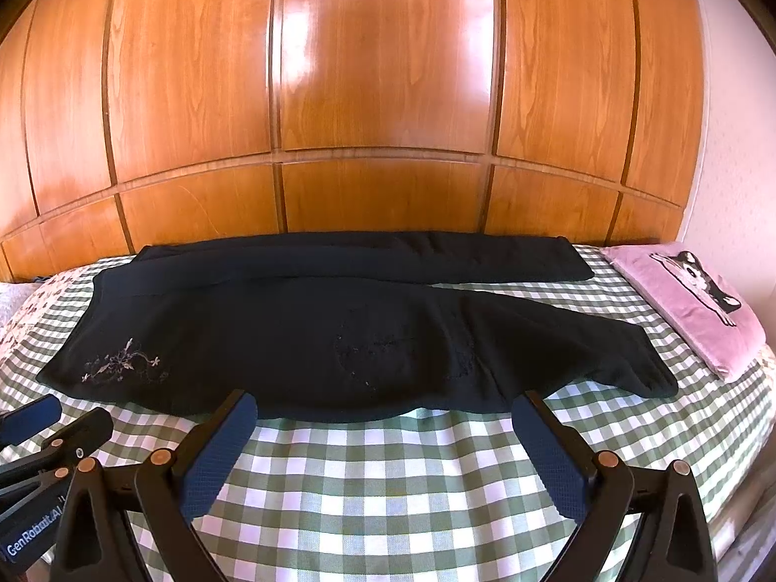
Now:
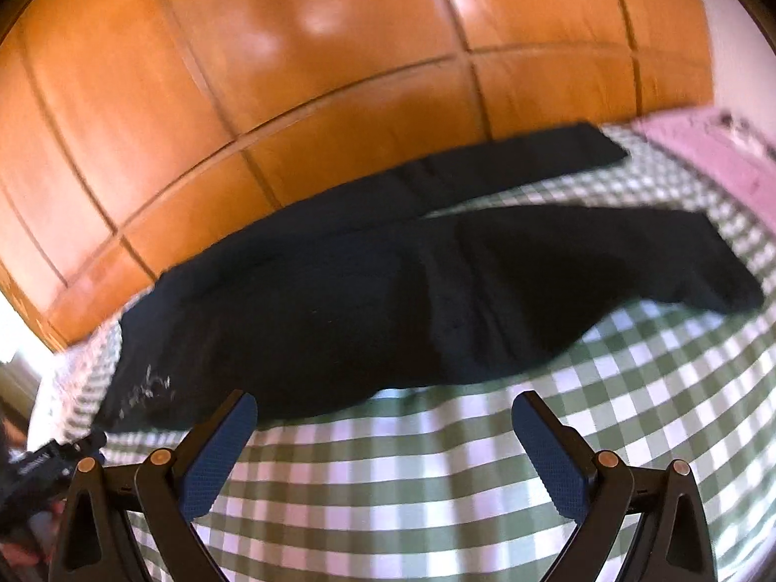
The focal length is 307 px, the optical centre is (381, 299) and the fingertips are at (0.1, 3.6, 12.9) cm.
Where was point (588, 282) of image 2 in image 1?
[555, 360]
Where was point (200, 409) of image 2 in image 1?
[196, 397]
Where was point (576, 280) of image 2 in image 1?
[547, 357]
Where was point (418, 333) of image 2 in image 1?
[432, 372]
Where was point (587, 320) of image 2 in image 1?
[553, 384]
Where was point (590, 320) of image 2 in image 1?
[556, 384]
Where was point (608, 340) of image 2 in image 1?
[563, 401]
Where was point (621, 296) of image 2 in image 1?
[575, 373]
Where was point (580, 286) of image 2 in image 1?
[549, 362]
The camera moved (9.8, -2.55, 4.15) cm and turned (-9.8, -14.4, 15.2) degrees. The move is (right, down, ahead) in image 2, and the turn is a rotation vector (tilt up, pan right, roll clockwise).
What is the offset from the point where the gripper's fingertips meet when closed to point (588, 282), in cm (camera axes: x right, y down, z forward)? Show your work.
Same point in image 1: (555, 360)
Lens distortion: too large to triangulate
Depth ~ 17.4 cm
Right of the camera ~ 14.1 cm
Down from the camera ~ -1.1 cm
Offset = (right, down, depth) - fingertips = (14.1, -1.1, 17.4) - (0.1, 3.6, 12.9) = (14.0, -4.7, 4.5) cm
Is that point where the fingertips would close? no
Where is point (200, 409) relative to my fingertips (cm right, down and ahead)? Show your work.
Same point in image 1: (196, 397)
Lens distortion: too large to triangulate
Depth ~ 24.4 cm
Right of the camera ~ -17.4 cm
Down from the camera ~ 10.6 cm
Offset = (right, down, depth) - fingertips = (-17.4, 10.6, 24.4) - (0.1, 3.6, 12.9) = (-17.5, 7.0, 11.5) cm
Is that point where the fingertips would close? no
